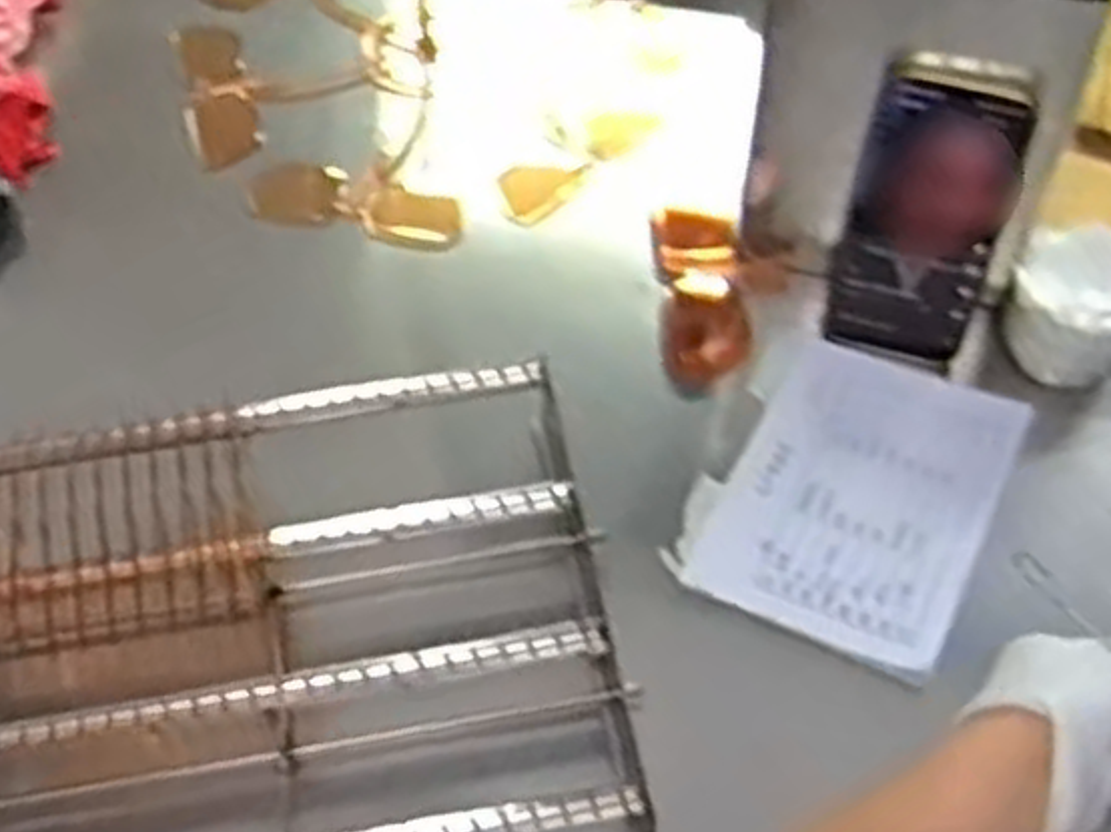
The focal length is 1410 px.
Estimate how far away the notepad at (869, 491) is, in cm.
71.9
